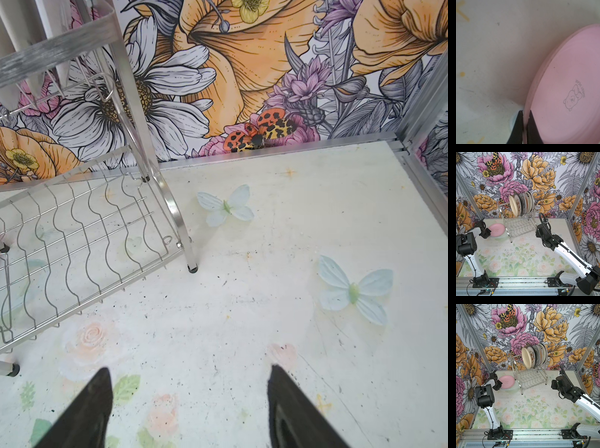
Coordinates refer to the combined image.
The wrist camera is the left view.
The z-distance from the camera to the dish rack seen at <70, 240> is 45cm.
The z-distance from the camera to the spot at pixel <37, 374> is 33cm.
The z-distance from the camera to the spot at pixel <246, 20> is 40cm.
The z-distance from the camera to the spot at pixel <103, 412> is 7cm.
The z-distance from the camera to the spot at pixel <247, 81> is 47cm.
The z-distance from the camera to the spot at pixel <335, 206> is 48cm.
